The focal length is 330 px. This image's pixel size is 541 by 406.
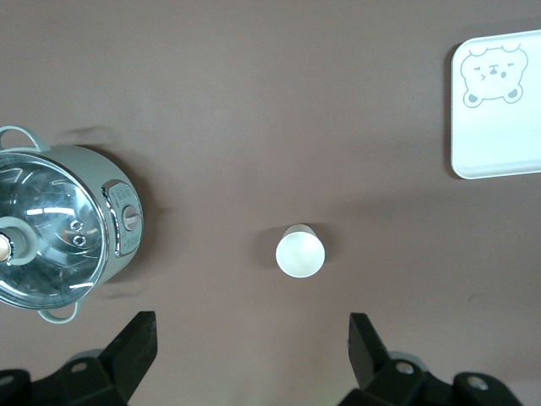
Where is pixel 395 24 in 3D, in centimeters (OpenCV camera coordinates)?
(19.4, -29.0, 51.5)

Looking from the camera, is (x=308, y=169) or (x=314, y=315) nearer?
(x=308, y=169)

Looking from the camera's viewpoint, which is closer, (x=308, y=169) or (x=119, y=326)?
(x=308, y=169)

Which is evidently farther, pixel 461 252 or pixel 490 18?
pixel 461 252

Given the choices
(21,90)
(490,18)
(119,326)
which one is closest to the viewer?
(490,18)

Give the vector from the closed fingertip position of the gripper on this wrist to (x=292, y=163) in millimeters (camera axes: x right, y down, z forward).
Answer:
(45, -137, 407)

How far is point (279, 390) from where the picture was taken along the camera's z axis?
0.67 m

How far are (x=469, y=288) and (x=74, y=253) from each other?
70.4 cm

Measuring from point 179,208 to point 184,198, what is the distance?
22 mm

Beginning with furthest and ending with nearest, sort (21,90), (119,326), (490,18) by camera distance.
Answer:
(119,326), (21,90), (490,18)

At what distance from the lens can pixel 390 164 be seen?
1.847 feet

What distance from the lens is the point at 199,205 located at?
59.5 cm

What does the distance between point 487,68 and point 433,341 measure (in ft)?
1.63

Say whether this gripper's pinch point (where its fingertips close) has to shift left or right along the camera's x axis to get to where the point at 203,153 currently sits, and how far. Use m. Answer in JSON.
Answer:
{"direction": "left", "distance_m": 0.112}

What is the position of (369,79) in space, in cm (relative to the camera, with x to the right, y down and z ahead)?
(15.9, -20.8, 53.5)

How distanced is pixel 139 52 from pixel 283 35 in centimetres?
24.2

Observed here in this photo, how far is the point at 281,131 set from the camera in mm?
560

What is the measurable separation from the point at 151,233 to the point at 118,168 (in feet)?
0.43

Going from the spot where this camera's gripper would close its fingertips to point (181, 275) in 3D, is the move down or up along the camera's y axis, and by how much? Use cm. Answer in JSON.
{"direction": "down", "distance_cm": 6.9}

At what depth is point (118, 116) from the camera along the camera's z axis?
1.860 feet

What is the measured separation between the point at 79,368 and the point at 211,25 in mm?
547

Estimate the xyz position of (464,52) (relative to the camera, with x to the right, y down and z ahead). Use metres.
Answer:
(0.303, -0.244, 0.515)

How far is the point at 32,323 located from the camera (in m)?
0.67

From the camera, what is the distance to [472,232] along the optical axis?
0.58m

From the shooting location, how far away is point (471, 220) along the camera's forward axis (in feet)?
1.89

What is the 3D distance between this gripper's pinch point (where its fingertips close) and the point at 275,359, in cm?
54.9

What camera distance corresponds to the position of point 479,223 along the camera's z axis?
0.58 m
